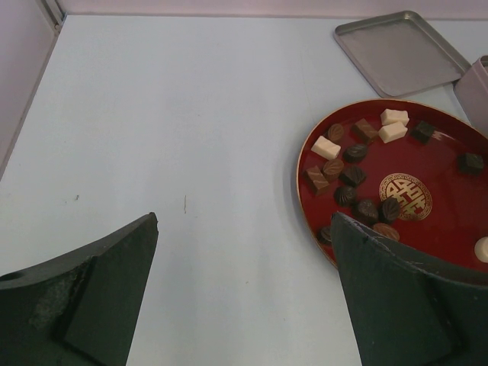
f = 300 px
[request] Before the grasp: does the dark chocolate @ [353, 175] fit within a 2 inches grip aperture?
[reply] Yes.
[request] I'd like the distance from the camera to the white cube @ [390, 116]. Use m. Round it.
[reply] The depth is 0.44 metres.
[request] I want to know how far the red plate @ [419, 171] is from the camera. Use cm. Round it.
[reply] The depth is 41 centimetres.
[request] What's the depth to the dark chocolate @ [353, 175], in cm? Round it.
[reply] The dark chocolate @ [353, 175] sits about 39 centimetres away.
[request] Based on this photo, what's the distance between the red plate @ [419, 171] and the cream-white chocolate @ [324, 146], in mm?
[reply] Estimated: 139 millimetres.
